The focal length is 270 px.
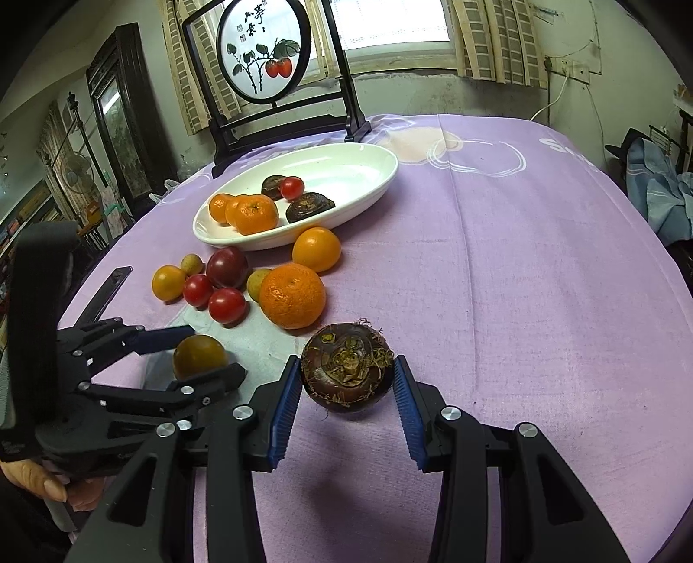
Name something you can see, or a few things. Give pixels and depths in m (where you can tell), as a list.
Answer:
- round painted screen [263,52]
- purple tablecloth [520,282]: 0.162 m

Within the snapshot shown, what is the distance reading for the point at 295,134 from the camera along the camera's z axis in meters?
0.497

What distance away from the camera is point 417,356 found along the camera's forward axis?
0.483 feet

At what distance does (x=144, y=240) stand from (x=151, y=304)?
236 mm

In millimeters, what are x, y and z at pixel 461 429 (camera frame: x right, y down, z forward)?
(34, 40, 66)

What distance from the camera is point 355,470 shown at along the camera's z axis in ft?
0.362

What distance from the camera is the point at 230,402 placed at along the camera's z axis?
14.8 centimetres

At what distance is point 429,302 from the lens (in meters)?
0.172

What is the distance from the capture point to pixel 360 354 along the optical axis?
10.9 cm

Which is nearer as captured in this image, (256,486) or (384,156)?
(256,486)

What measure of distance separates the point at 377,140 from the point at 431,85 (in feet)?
2.294

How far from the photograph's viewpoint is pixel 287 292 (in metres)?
0.162

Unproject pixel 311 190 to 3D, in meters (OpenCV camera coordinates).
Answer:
(-0.046, -0.133, 0.321)

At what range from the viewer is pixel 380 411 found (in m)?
0.130

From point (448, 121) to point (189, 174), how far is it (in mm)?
1509

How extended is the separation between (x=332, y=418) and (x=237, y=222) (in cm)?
20.2

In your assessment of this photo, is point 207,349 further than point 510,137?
No

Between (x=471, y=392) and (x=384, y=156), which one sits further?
(x=384, y=156)
